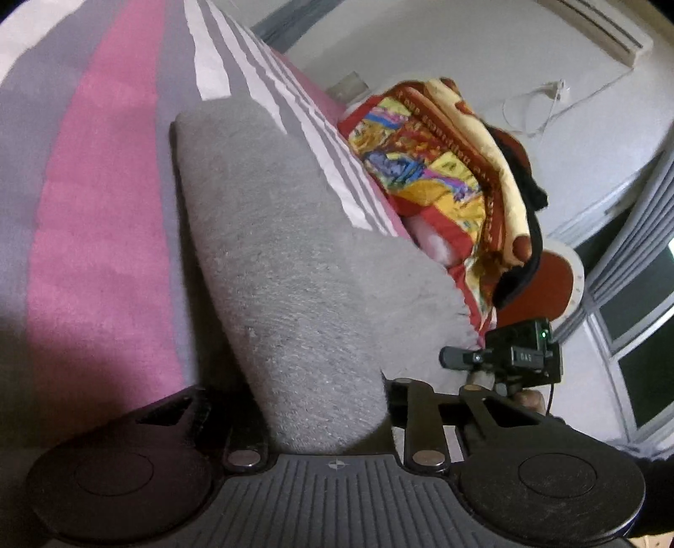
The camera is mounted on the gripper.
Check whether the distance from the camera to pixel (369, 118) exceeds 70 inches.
no
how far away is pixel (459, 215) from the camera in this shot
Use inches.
28.6
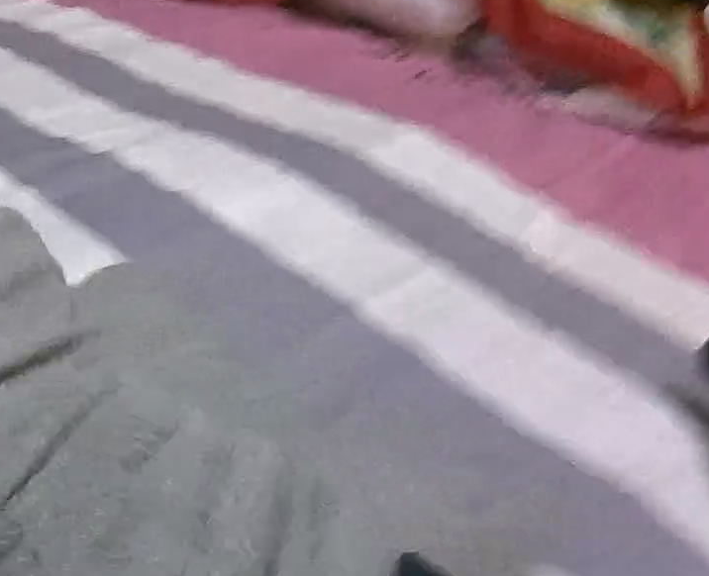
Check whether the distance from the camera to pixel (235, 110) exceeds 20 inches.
no
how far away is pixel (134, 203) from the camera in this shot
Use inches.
13.0
